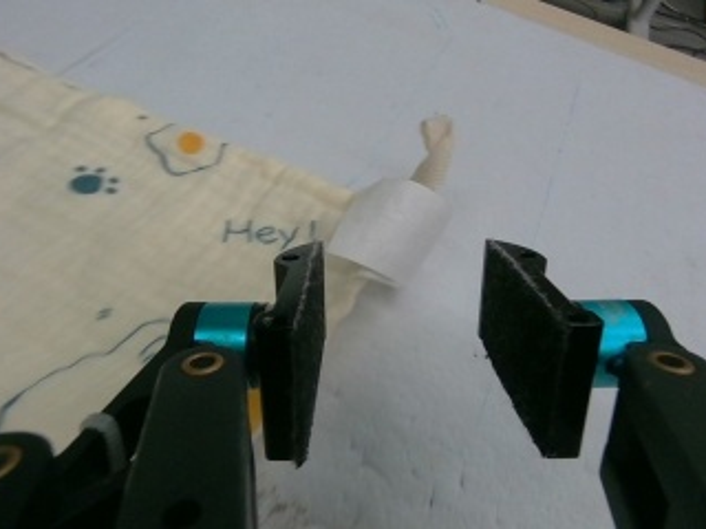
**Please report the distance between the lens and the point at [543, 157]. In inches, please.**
8.3

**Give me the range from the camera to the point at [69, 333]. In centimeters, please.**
14.0

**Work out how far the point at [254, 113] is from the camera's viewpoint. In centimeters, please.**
20.3

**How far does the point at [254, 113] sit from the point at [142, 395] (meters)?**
0.159

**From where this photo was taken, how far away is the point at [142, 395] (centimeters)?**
6.8

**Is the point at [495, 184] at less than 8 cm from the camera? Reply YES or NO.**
NO

